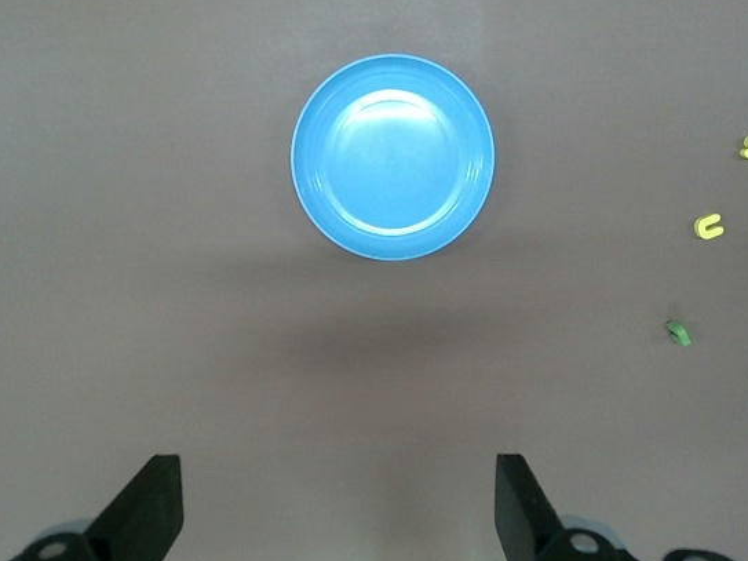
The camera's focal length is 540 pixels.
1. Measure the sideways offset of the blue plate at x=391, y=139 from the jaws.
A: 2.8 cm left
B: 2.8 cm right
B
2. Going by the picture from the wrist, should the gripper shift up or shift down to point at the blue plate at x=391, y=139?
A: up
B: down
A
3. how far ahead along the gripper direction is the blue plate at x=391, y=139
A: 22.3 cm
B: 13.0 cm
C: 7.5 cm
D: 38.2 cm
D
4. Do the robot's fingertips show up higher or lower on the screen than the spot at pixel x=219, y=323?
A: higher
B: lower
B
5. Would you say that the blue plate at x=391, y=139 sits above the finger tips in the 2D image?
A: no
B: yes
B
